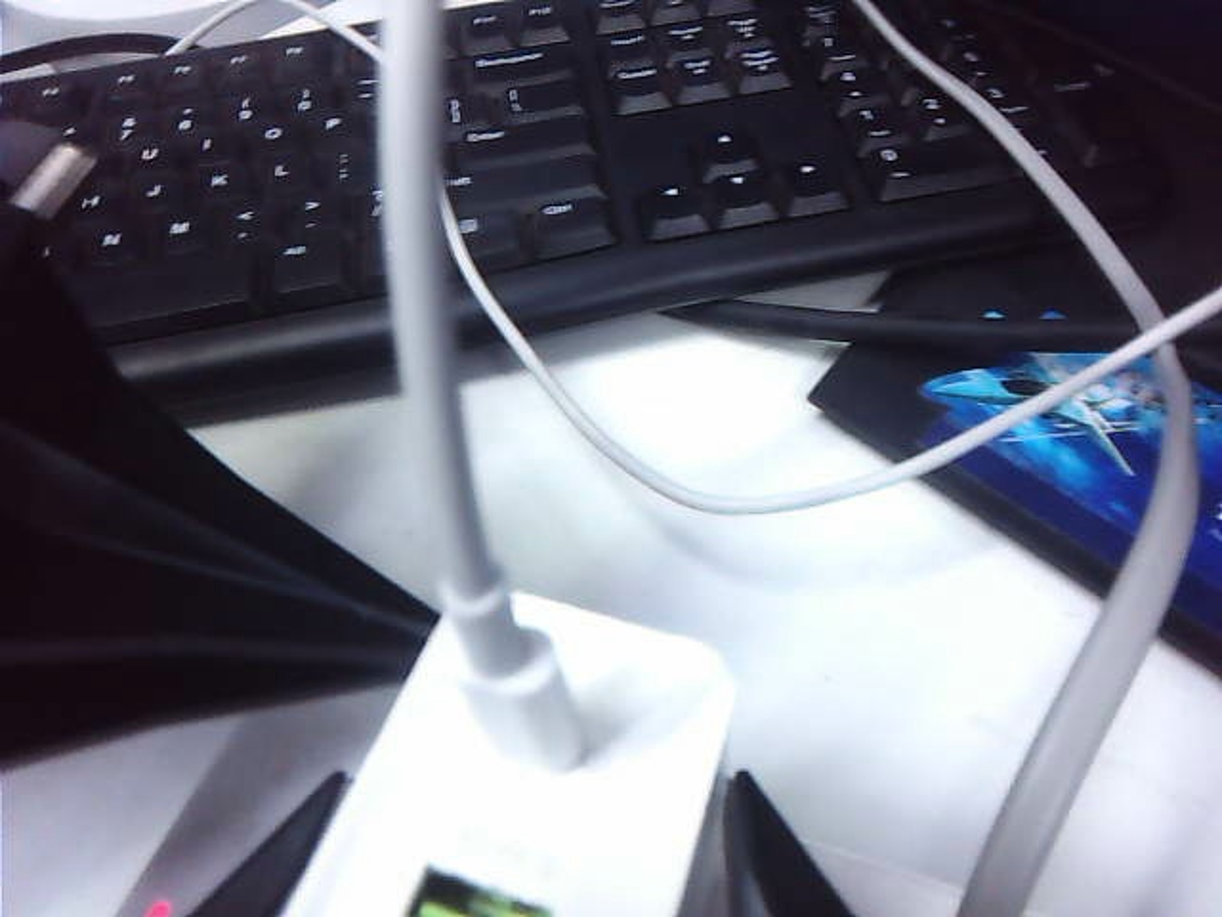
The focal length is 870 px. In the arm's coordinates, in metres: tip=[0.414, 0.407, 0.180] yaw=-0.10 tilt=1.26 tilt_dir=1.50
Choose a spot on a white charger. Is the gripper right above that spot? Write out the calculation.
White charger: at (556, 805)
Going straight down, the gripper lands at: (540, 794)
Error right in the image ≈ 0.004 m
Error up in the image ≈ -0.006 m
Image right, in the arm's axes = (cos(yaw), sin(yaw)) = (cos(-0.10), sin(-0.10)) = (0.995, -0.100)
Image up, in the arm's axes = (-sin(yaw), cos(yaw)) = (0.100, 0.995)
Move = error right × image right + error up × image up = 0.004 × (0.995, -0.100) + (-0.006) × (0.100, 0.995) = (0.003, -0.006) m
New position = tip + move = (0.414, 0.407) + (0.003, -0.006) = (0.417, 0.401) m
Length of the move = √(0.003² + (-0.006)²) = 0.007 m
Lined up (within 0.02 m)? 0.007 < 0.02, so yes
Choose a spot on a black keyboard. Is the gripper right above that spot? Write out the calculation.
Black keyboard: at (575, 155)
Going straight down, the gripper lands at: (540, 794)
Error right in the image ≈ -0.012 m (measured parallel to the ground, though from here the point appears right of the landing spot)
Error up in the image ≈ 0.195 m
Image right, in the arm's axes = (cos(yaw), sin(yaw)) = (cos(-0.10), sin(-0.10)) = (0.995, -0.100)
Image up, in the arm's axes = (-sin(yaw), cos(yaw)) = (0.100, 0.995)
Move = error right × image right + error up × image up = -0.012 × (0.995, -0.100) + 0.195 × (0.100, 0.995) = (0.008, 0.195) m
New position = tip + move = (0.414, 0.407) + (0.008, 0.195) = (0.422, 0.602) m
Length of the move = √(0.008² + 0.195²) = 0.195 m
Lined up (within 0.02 m)? 0.195 ≥ 0.02, so no
